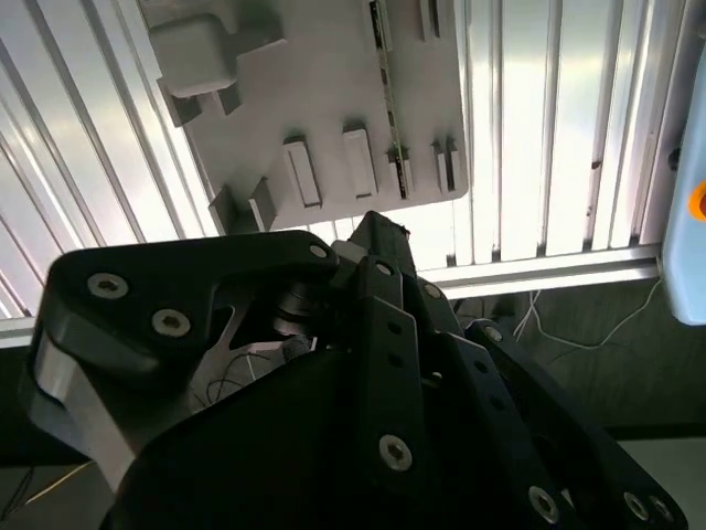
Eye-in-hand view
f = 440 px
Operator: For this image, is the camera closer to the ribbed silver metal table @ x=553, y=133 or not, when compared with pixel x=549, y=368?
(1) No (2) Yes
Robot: (2)
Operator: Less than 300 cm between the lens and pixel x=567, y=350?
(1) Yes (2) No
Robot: (1)
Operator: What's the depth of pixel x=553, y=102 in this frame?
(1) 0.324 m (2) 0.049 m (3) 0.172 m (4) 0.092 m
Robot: (1)
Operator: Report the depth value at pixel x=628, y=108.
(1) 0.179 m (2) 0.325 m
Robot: (2)
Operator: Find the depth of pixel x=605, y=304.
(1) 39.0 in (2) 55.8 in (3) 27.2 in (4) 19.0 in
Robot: (2)
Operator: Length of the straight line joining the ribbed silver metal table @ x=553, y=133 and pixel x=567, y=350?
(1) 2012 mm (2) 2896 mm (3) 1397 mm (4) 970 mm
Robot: (3)
